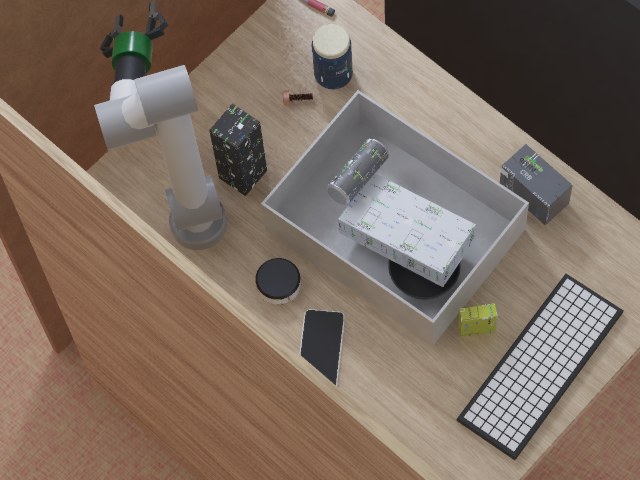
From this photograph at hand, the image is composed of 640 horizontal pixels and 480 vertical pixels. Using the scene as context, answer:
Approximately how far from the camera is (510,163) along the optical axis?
143.27 inches

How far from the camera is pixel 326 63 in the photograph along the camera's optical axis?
3.71m

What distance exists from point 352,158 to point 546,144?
882 mm

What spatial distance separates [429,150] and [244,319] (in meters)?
0.81

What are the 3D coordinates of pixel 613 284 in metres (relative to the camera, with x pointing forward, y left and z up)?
(3.621, -0.555, -0.084)

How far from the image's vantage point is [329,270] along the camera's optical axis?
363.2 cm

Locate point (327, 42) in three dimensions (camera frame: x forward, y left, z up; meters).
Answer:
(3.701, -0.014, 0.381)

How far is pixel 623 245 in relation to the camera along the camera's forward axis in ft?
11.98

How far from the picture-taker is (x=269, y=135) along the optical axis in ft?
12.40

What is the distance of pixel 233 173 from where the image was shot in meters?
3.66

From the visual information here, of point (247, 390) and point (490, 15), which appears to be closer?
point (247, 390)

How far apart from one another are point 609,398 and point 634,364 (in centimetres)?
10.6

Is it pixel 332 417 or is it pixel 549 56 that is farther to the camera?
pixel 549 56

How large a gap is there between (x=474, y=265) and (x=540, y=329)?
0.593 feet

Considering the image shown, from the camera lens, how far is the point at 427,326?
3.51 metres

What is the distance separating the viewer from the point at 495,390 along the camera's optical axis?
353.0 centimetres

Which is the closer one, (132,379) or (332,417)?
(332,417)
